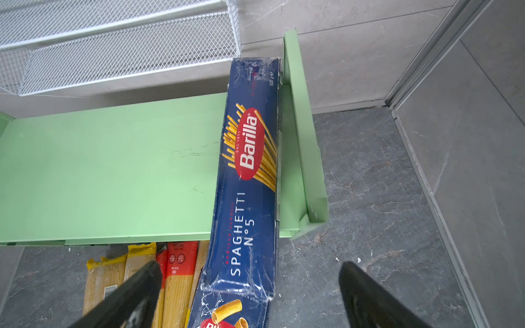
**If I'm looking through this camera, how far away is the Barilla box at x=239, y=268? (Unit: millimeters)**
approx. 166 millimeters

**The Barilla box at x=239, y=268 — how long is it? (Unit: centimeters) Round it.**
approx. 26 centimeters

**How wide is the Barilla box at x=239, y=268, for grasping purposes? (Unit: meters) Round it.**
approx. 0.07 meters

